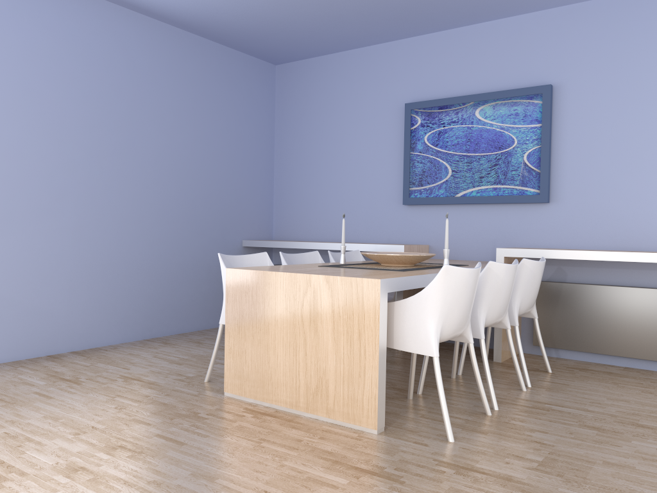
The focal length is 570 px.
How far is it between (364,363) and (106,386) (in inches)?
65.0

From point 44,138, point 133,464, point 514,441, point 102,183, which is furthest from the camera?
point 102,183

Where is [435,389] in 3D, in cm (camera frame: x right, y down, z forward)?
(64, 86, 341)

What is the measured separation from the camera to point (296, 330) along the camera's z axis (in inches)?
114

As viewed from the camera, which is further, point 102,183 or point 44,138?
point 102,183

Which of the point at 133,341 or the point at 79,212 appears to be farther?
the point at 133,341

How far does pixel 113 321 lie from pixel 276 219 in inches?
82.6

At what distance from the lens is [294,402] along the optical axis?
2.91m

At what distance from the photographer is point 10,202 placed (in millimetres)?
3879

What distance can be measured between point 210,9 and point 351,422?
11.3ft

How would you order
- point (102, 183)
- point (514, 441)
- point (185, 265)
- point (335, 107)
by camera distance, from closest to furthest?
1. point (514, 441)
2. point (102, 183)
3. point (185, 265)
4. point (335, 107)

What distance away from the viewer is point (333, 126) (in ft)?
18.4

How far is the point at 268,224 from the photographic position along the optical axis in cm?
602

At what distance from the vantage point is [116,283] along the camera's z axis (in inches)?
180

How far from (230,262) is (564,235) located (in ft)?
8.37

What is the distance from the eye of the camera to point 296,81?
5877 mm

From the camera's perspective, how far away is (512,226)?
4.59m

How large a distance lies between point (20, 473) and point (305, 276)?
145 centimetres

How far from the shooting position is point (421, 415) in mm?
2925

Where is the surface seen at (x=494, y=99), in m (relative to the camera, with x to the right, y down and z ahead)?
(1.34, -1.19, 4.60)

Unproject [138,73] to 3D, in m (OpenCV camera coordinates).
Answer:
(-1.56, -1.42, 4.67)

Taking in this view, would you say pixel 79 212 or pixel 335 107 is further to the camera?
pixel 335 107

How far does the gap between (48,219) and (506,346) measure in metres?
3.49
